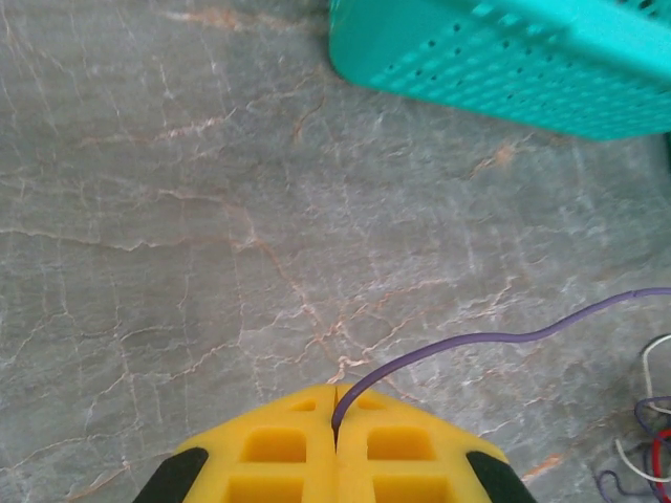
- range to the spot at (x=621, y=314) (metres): 0.251
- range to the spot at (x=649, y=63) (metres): 0.119
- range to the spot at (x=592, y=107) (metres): 0.197
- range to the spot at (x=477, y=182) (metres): 0.224
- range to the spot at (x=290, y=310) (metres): 0.174
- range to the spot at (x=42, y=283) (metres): 0.142
